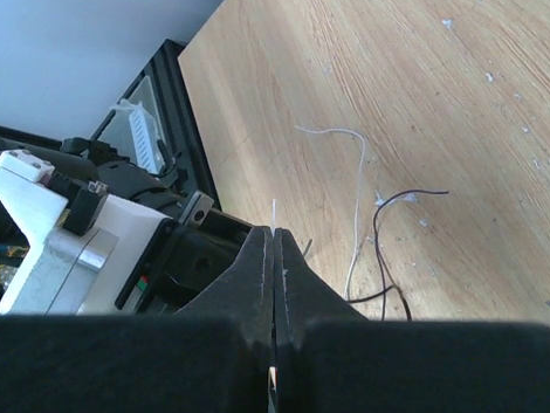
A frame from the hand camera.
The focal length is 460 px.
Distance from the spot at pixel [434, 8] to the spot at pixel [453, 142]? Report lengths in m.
Approximately 0.126 m.

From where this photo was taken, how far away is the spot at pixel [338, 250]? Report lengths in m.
I'd estimate 0.422 m.

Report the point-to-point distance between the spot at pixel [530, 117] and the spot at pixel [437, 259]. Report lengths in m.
Around 0.124 m, point to point.

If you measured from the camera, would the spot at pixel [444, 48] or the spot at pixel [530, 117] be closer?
The nearer one is the spot at pixel [530, 117].

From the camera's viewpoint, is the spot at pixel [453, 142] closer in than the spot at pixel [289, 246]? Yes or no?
No

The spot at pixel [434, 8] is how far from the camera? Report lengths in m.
The camera is 0.388 m from the spot at pixel [434, 8].

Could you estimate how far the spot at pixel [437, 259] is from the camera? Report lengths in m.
About 0.353 m from the camera.

